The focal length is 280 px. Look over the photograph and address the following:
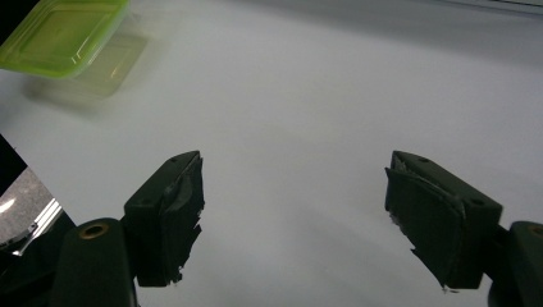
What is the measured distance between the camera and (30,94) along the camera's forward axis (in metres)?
0.337

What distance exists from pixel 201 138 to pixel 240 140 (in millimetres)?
35

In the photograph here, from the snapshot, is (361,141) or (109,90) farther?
(109,90)

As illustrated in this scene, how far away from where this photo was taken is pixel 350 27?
0.230 m

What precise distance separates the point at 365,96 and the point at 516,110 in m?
0.088

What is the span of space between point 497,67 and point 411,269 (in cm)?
14.2

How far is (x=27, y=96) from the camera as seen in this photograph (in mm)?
336

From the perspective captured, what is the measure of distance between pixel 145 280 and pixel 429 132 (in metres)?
0.175

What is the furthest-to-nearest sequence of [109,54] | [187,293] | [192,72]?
1. [109,54]
2. [192,72]
3. [187,293]

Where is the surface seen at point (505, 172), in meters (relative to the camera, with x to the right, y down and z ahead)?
(0.131, 0.011, 0.154)

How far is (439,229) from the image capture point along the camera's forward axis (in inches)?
2.90

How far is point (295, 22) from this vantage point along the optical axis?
253 mm

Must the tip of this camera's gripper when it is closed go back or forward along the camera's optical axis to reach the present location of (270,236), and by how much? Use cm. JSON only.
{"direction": "forward", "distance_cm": 6.7}

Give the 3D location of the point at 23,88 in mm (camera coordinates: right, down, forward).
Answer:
(-309, -80, 346)

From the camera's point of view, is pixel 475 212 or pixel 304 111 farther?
pixel 304 111

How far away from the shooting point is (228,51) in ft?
0.864

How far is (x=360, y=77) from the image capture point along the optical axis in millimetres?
208

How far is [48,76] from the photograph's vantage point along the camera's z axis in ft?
0.895

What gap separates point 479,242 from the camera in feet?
0.219

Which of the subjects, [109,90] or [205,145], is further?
[109,90]

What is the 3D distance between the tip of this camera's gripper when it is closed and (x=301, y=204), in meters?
0.075

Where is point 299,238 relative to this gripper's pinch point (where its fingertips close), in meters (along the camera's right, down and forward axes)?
(0.009, 0.047, 0.061)

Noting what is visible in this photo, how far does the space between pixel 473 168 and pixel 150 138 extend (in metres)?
0.241

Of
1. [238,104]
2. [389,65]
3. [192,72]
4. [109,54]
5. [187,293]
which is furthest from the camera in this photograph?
[109,54]

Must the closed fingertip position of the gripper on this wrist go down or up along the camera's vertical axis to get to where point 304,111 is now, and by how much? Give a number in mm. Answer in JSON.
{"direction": "up", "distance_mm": 38}

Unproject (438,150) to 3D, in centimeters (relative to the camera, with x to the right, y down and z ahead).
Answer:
(10.3, -0.2, 17.0)

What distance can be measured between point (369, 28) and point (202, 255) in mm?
214
